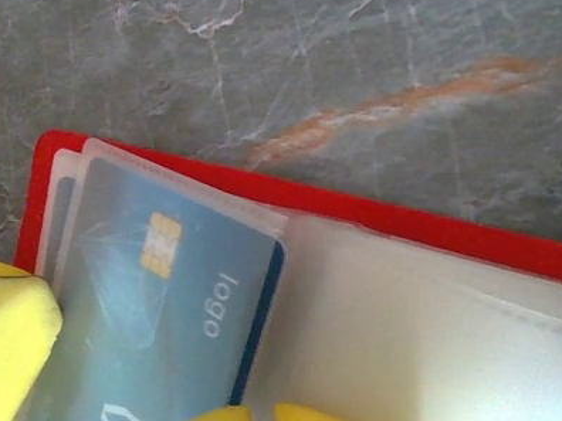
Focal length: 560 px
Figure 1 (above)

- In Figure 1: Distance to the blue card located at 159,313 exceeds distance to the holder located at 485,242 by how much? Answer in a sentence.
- The additional distance from the camera to the blue card located at 159,313, beyond the holder located at 485,242, is 0.021 m.
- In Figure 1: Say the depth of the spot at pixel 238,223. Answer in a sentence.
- Looking through the camera, the spot at pixel 238,223 is about 0.099 m away.
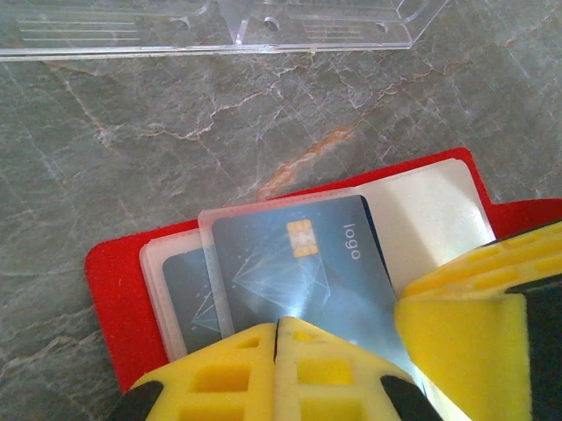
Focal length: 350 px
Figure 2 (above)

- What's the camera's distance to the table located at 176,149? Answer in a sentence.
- As far as I can tell, the table located at 176,149 is 0.108 m from the camera.
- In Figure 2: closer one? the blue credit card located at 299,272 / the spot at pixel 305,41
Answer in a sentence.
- Weighing the blue credit card located at 299,272 against the spot at pixel 305,41 for camera distance, the nearer is the blue credit card located at 299,272.
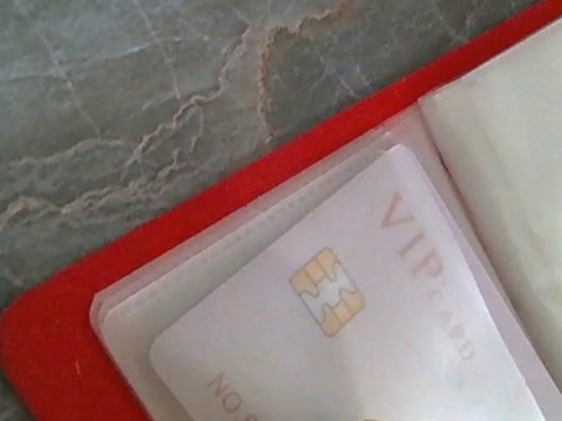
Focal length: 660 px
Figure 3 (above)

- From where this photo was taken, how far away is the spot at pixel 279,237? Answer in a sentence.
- The z-distance from the camera to the spot at pixel 279,237 is 0.098 m.
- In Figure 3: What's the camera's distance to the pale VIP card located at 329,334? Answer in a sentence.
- The pale VIP card located at 329,334 lies at roughly 0.098 m from the camera.
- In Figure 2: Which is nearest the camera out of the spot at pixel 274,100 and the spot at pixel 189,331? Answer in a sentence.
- Weighing the spot at pixel 274,100 against the spot at pixel 189,331 for camera distance, the nearer is the spot at pixel 189,331.
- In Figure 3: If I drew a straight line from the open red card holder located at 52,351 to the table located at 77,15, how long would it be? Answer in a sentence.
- A string stretched from the open red card holder located at 52,351 to the table located at 77,15 would measure 0.045 m.
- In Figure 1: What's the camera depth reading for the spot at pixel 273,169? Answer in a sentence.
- The estimated depth of the spot at pixel 273,169 from the camera is 0.107 m.
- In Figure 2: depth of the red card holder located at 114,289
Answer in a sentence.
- Seen from the camera, the red card holder located at 114,289 lies at a depth of 0.086 m.
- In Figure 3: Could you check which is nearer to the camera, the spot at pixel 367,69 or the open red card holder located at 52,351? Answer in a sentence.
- Measured from the camera, the closer of the spot at pixel 367,69 and the open red card holder located at 52,351 is the open red card holder located at 52,351.
